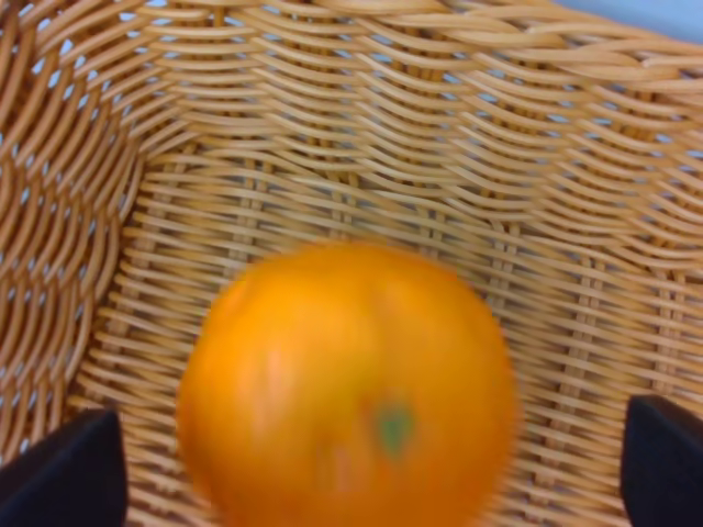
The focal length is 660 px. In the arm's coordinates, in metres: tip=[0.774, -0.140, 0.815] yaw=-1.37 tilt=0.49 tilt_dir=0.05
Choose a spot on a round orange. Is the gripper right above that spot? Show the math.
Round orange: at (347, 400)
Spot straight below the gripper: (361, 417)
Offset right in the image ≈ -0.003 m
Offset up in the image ≈ 0.005 m
Image right, in the arm's axes = (cos(yaw), sin(yaw)) = (cos(-1.37), sin(-1.37)) = (0.199, -0.980)
Image up, in the arm's axes = (-sin(yaw), cos(yaw)) = (0.980, 0.199)
Move = offset right × image right + offset up × image up = -0.003 × (0.199, -0.980) + 0.005 × (0.980, 0.199) = (0.004, 0.004) m
Goal = tip + move = (0.774, -0.140) + (0.004, 0.004) = (0.778, -0.136) m
Length of the move = √(0.004² + 0.004²) = 0.006 m
Lined up (within 0.02 m)? 0.006 < 0.02, so yes
